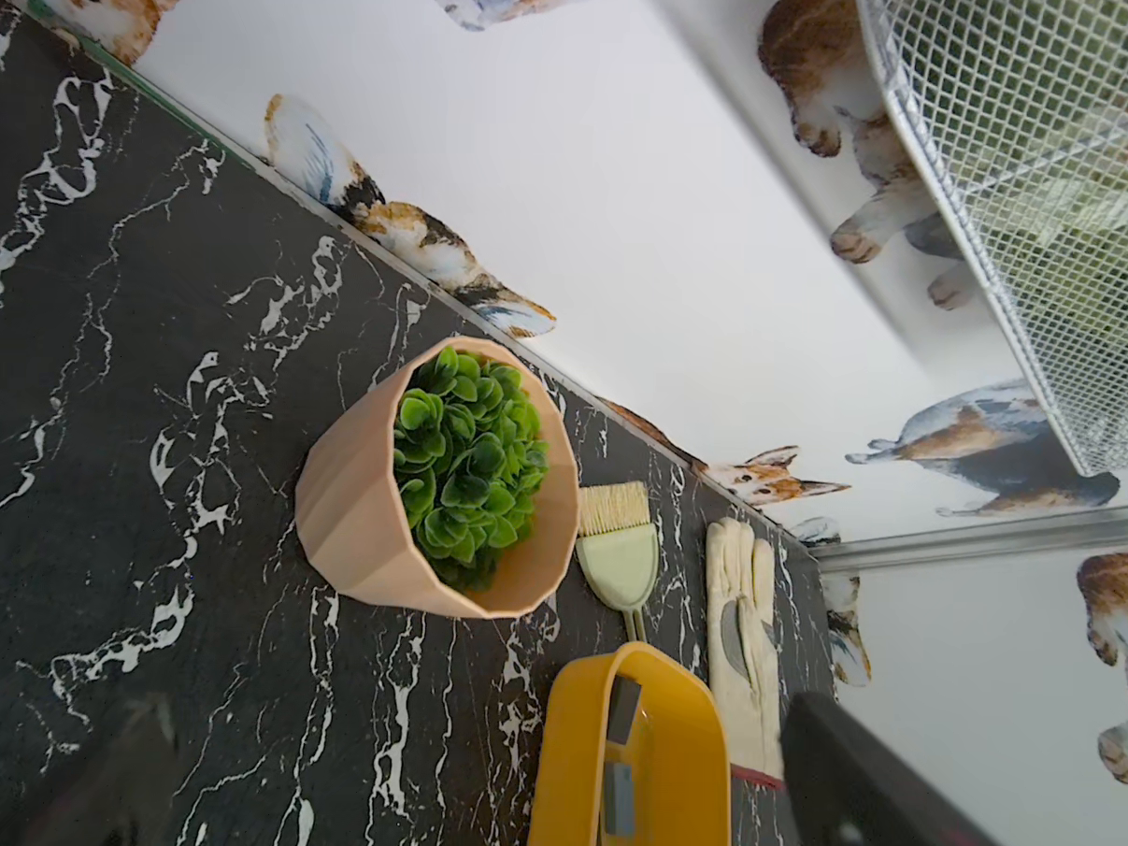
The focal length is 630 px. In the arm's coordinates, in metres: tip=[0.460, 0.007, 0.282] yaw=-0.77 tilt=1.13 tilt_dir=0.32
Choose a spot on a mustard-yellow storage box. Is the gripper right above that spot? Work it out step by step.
Mustard-yellow storage box: pixel (564, 795)
Going straight down, the gripper lands at: (48, 712)
Offset right in the picture ≈ 0.291 m
Offset up in the picture ≈ -0.046 m
Picture right, in the arm's axes = (cos(yaw), sin(yaw)) = (cos(-0.77), sin(-0.77)) = (0.718, -0.696)
Picture up, in the arm's axes = (-sin(yaw), cos(yaw)) = (0.696, 0.718)
Move = offset right × picture right + offset up × picture up = 0.291 × (0.718, -0.696) + (-0.046) × (0.696, 0.718) = (0.177, -0.236) m
Target = tip + move = (0.460, 0.007) + (0.177, -0.236) = (0.637, -0.229) m
Length of the move = √(0.177² + (-0.236)²) = 0.295 m
Lined up (within 0.02 m)? 0.295 ≥ 0.02, so no
